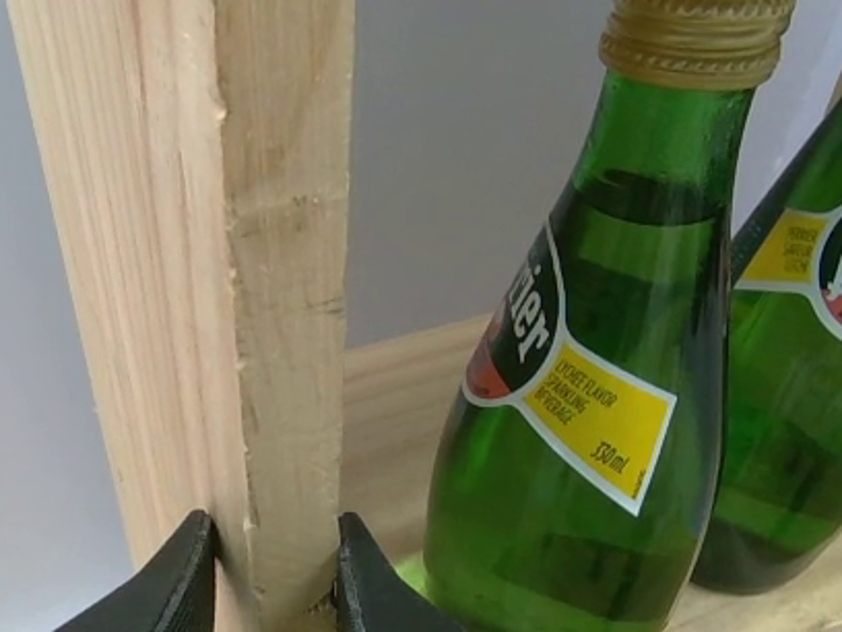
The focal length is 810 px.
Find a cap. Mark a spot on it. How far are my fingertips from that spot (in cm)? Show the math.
Where the fingertips would meet: pixel (276, 533), depth ≈ 14.9 cm
Cap: pixel (698, 19), depth ≈ 12.4 cm
Forward = object depth − fingertip depth = 12.4 − 14.9 = -2.5 cm
Right of the fingertips ≈ 6.7 cm
Down from the fingertips ≈ -8.3 cm
Distance = √(forward² + right² + down²) = √((-2.5)² + 6.7² + (-8.3)²) = 11.0 cm
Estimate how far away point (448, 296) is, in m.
0.464
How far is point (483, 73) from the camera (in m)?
0.390
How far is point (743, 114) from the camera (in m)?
0.139
